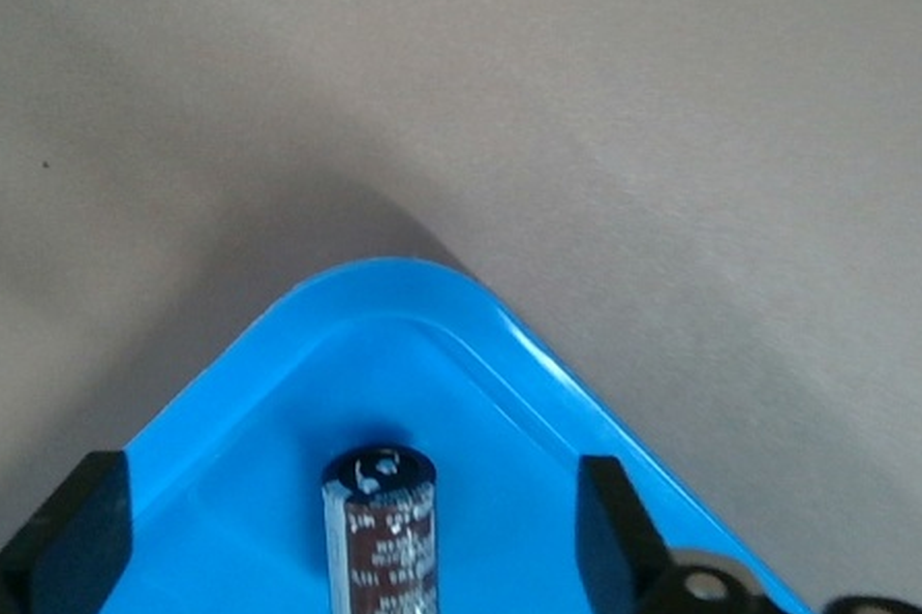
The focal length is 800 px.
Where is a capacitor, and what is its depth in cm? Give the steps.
Pixel: (381, 484)
Opposite edges: (327, 553), (434, 550)
Size in the image = sqrt((434 - 327)**2 + (553 - 550)**2) = 107 px
Physical size ~ 2.7 cm
Depth = focal length * physical size / size in the image = 800 * 2.7 / 107 = 20.2 cm
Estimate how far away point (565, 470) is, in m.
0.23
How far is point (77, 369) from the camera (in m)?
0.22
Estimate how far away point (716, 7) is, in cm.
20.3
